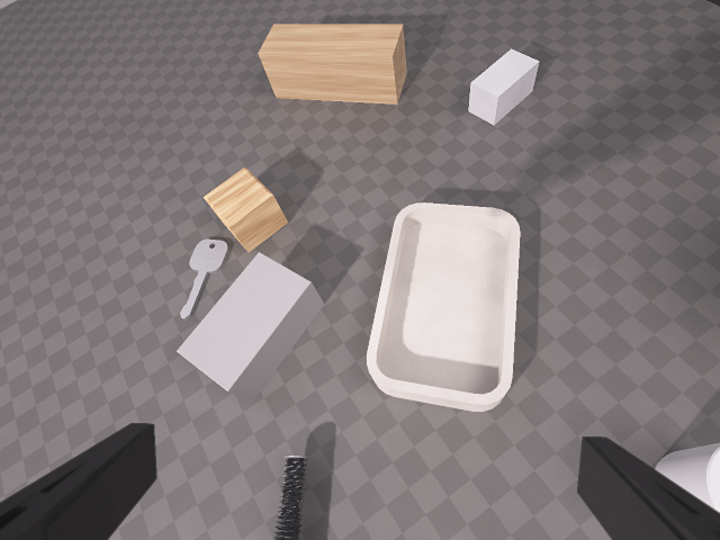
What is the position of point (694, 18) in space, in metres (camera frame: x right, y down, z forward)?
(0.240, -0.180, 0.304)

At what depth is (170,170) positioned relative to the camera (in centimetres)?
31.8

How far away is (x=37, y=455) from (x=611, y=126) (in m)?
0.389

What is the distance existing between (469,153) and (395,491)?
0.673 ft

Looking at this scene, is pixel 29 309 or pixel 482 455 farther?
pixel 29 309

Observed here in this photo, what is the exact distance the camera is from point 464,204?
0.858ft

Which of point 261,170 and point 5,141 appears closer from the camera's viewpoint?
point 261,170

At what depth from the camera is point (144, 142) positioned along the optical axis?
33.7 centimetres

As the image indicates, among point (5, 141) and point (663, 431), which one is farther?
point (5, 141)

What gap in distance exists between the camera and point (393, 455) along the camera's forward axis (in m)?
0.202

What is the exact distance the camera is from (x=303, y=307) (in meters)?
0.224

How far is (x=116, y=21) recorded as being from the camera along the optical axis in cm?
43.3

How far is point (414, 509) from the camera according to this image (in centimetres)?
19.0

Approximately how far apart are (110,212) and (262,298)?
0.168 m

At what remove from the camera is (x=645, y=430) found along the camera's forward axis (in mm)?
190

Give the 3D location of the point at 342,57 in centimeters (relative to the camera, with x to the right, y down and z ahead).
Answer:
(-1.2, -14.4, 28.8)

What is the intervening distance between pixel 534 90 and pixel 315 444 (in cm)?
27.0
